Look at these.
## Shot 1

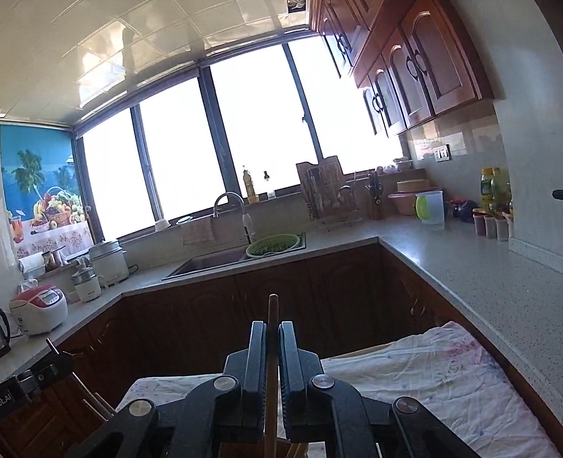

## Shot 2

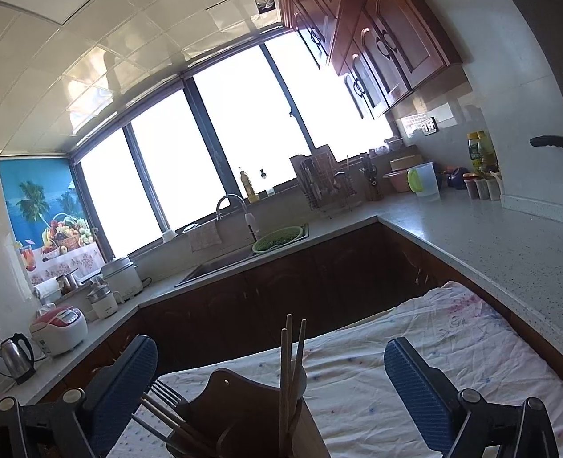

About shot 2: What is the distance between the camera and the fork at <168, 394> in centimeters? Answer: 26
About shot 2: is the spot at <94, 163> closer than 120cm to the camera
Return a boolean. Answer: False
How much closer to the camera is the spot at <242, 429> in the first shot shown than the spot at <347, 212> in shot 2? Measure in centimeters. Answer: 150
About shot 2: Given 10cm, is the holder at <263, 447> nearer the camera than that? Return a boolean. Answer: False
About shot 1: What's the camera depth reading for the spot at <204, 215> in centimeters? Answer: 195
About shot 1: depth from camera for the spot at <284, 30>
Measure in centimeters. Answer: 169
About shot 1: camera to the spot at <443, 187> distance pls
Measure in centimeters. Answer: 142
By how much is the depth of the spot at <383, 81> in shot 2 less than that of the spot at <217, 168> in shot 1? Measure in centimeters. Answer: 87
